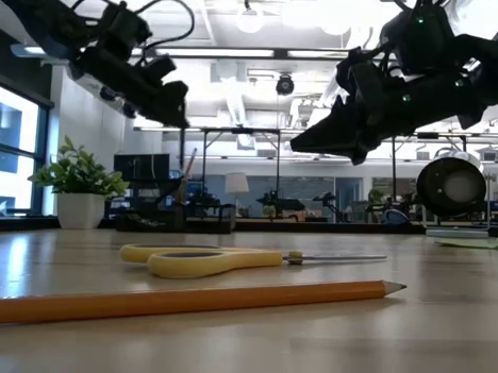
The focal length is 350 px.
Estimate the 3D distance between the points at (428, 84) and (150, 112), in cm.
47.6
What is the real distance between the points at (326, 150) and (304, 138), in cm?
3.1
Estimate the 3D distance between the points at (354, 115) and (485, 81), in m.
0.15
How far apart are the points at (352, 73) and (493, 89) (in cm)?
17.6
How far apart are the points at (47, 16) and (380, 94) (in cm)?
47.2
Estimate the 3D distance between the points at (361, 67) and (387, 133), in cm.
10.0
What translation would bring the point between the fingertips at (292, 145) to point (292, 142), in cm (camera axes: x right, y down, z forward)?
0.0, -0.2, -0.4
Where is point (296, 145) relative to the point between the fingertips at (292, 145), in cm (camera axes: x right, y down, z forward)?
0.5, 0.1, -0.7
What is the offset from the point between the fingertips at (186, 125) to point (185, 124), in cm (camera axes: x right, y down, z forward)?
0.0, 0.0, -1.1
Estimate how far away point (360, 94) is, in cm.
33.0
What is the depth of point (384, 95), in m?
0.33
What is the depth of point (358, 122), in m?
0.38
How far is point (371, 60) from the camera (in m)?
0.39
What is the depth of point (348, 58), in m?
0.41
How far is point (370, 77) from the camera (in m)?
0.33
